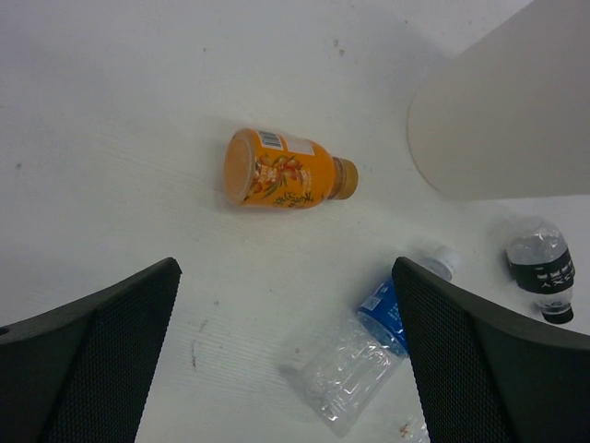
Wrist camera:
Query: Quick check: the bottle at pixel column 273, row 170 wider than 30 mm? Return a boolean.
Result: True
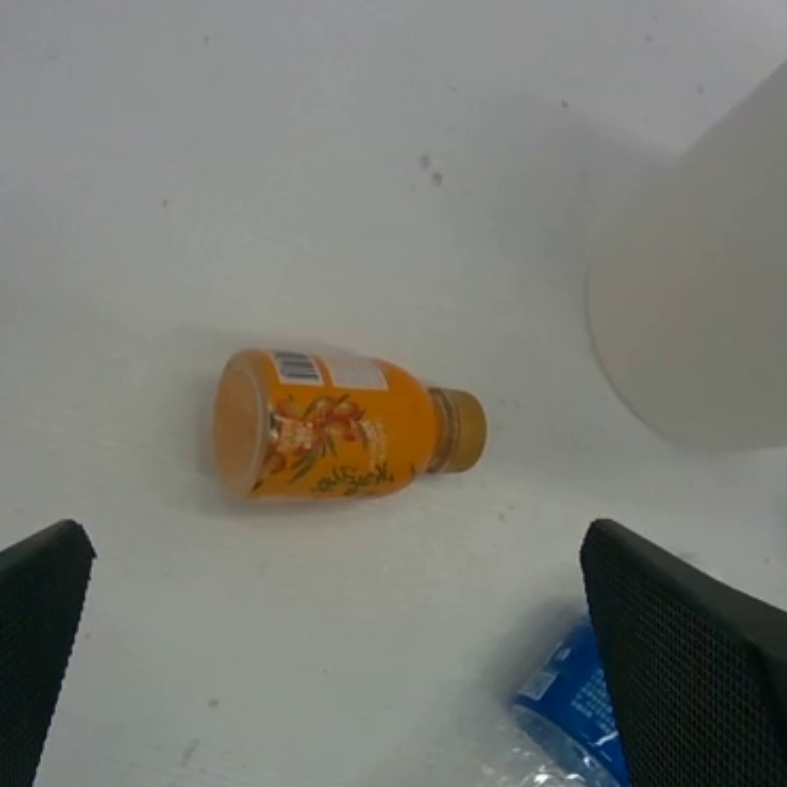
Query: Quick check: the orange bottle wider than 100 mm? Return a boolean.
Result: False
